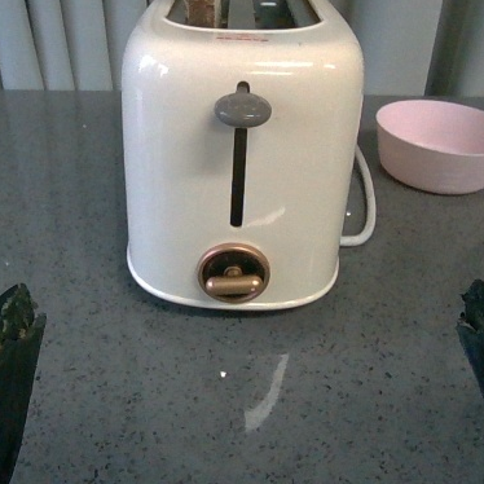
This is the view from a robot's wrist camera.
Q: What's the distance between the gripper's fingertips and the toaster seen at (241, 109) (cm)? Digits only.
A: 12.3
